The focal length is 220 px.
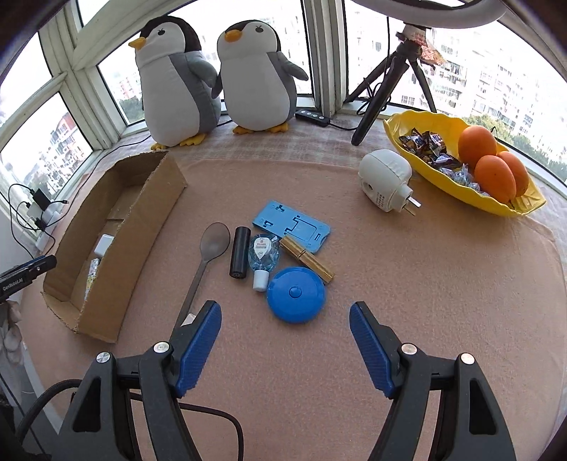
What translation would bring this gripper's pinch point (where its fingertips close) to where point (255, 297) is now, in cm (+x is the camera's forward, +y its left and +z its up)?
(6.8, 2.8, -1.0)

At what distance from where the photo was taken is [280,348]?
0.170 metres

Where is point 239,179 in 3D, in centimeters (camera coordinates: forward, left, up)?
(28.6, 6.1, 9.2)

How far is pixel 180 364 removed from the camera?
64 millimetres

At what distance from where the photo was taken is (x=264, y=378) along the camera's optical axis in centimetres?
15.8

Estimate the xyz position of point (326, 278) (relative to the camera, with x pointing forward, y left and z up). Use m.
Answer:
(0.186, -0.036, -0.028)

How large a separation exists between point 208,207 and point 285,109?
0.207 meters

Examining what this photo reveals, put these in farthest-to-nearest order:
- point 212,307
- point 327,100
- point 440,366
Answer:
point 327,100
point 212,307
point 440,366

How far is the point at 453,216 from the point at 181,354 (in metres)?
0.297

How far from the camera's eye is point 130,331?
190 mm

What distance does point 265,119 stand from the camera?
0.322 meters

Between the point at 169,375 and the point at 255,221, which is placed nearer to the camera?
the point at 169,375

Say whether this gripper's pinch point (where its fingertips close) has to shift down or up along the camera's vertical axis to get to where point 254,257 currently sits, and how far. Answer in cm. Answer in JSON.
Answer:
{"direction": "up", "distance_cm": 2.6}

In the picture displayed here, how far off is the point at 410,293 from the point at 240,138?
35.4 centimetres

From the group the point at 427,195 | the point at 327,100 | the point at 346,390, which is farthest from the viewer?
the point at 327,100

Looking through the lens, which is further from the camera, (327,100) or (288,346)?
(327,100)

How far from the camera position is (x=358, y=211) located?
23.1 centimetres

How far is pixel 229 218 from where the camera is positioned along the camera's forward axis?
25.2cm

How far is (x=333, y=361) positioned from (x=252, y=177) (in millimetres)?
241

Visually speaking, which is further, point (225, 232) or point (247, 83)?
point (247, 83)

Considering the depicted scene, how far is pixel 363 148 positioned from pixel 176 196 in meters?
0.284

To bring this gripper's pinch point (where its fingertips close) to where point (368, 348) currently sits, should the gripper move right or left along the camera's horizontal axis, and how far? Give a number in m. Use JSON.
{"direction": "right", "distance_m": 0.035}

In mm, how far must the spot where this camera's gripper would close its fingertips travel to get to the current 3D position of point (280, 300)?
50

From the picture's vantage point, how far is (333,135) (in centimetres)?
31.9

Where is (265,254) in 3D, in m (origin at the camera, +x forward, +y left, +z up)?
(0.201, 0.018, -0.007)

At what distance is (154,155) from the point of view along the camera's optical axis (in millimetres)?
261

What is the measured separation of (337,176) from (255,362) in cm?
23.1
